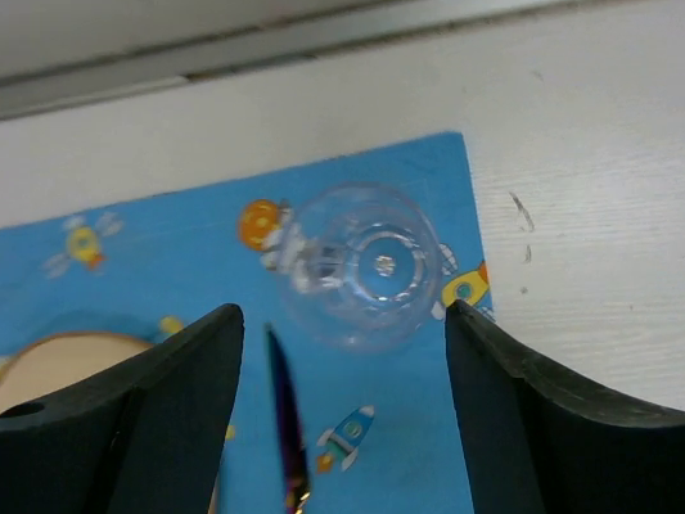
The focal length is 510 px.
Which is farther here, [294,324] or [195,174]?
[195,174]

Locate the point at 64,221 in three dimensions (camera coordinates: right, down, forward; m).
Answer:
(-0.234, -0.030, 0.433)

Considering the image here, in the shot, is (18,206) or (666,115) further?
(18,206)

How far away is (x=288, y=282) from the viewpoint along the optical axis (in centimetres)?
37.4

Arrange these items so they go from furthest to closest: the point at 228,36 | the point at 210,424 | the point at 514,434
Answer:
the point at 228,36, the point at 210,424, the point at 514,434

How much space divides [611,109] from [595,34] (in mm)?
55

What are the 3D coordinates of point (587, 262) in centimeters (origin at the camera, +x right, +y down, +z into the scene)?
(15.9, 0.4, 32.3)

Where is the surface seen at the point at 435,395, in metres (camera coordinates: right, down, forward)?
(0.062, 0.093, 0.342)

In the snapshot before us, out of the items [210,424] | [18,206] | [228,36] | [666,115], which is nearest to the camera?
[210,424]

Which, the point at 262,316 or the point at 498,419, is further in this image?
the point at 262,316

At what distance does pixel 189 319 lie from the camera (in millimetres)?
394

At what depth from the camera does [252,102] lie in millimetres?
398

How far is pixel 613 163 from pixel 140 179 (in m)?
0.355

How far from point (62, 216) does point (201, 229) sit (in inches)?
5.26

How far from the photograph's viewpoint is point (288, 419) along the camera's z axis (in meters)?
0.368

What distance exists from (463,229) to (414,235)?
0.034m

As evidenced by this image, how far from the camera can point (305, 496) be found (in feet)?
1.185

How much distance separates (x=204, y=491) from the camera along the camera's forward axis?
113mm

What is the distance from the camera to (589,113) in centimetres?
32.9

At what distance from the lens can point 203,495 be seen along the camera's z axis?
0.111m

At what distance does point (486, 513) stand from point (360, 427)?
260 mm

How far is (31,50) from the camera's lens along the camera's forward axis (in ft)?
1.336

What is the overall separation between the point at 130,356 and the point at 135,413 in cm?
34.1
